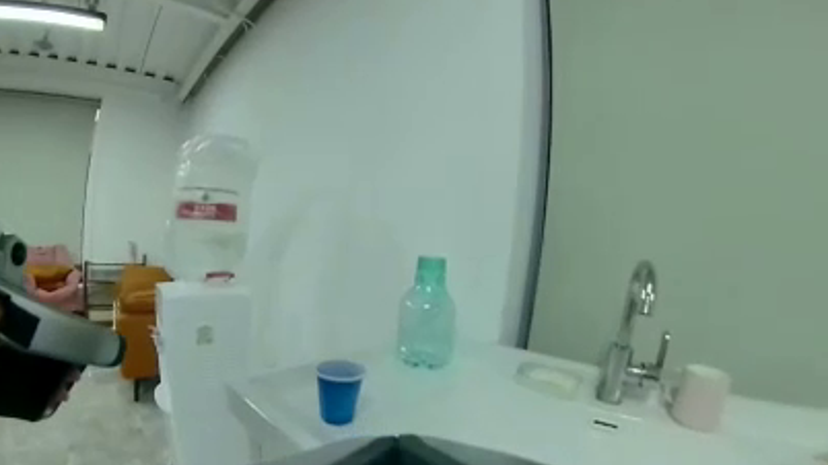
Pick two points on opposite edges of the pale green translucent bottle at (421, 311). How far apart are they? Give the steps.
Actual span: about 11.5 cm
Endpoints: (400, 310), (453, 314)
Span in pixels = sqrt((453 - 400)^2 + (314 - 310)^2) = 53 px
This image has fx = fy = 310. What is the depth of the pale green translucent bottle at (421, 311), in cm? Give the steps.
Distance from the camera = focal length * actual span / span in pixels = 310 * 11.5 / 53 = 67.3 cm
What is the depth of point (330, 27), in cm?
115.5
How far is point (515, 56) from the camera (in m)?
0.632
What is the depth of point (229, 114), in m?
1.980
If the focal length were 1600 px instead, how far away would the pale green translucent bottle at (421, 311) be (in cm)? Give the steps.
Distance from the camera = focal length * actual span / span in pixels = 1600 * 11.5 / 53 = 347.2 cm
